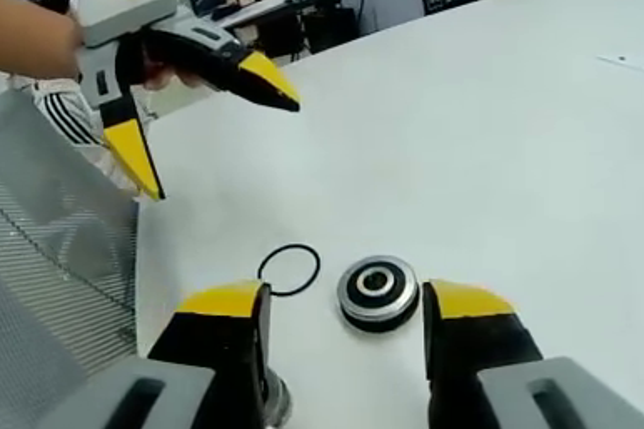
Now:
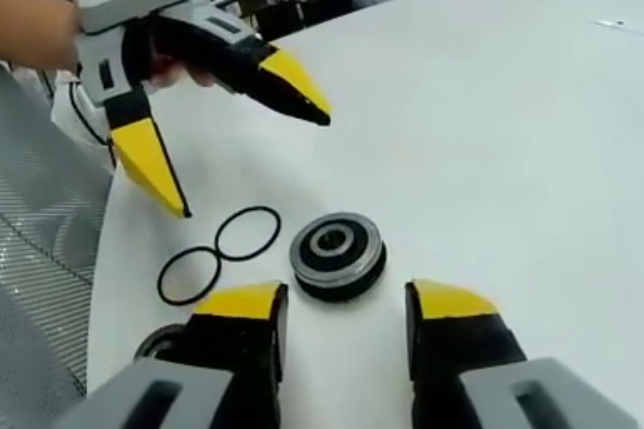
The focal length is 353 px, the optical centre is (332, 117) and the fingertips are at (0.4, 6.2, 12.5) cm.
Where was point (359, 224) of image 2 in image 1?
[397, 267]
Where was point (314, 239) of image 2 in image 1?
[360, 279]
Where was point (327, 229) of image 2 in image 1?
[371, 271]
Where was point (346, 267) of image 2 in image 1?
[387, 305]
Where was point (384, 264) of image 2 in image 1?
[418, 300]
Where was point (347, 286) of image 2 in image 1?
[387, 321]
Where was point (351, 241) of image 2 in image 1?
[392, 282]
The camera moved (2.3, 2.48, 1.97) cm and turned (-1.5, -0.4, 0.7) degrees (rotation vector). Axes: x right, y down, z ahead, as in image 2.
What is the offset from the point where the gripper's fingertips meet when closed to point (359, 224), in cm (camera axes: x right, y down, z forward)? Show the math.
Same point in image 1: (397, 267)
Lens distortion: too large to triangulate
Estimated depth ≈ 15.4 cm
Right of the camera = (x - centre x) × depth / focal length = (359 - 332) × 15.4 / 353 = 1.2 cm
Down from the camera = (y - centre y) × depth / focal length = (224 - 117) × 15.4 / 353 = 4.7 cm
From the fingertips = (right, down, depth) - fingertips = (1.2, 4.7, 15.4) - (0.4, 6.2, 12.5) = (0.8, -1.5, 2.9) cm
Would the fingertips close on that exact spot? no
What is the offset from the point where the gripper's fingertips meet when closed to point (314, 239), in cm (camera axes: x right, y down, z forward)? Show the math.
Same point in image 1: (360, 279)
Lens distortion: large, but it has little effect on this depth
With the camera's turn undone = (360, 279) rotated by (1.5, 0.4, -0.7) degrees = (364, 268)
Shift in x = 364 - 314 = 50 px
Pixels from centre = 364 - 332 = 32 px
Depth = (focal length × move right - pixels from centre × move ahead) / shift = (353 × 2.3 - 32 × 1.97) / 50 = (811.9 - 63.04) / 50 = 748.86 / 50 = 15.0 cm
Right of the camera ≈ -0.8 cm
Down from the camera ≈ 5.4 cm
From the fingertips = (right, down, depth) - fingertips = (-0.8, 5.4, 15.0) - (0.4, 6.2, 12.5) = (-1.2, -0.8, 2.5) cm
Would the fingertips close on that exact spot? no
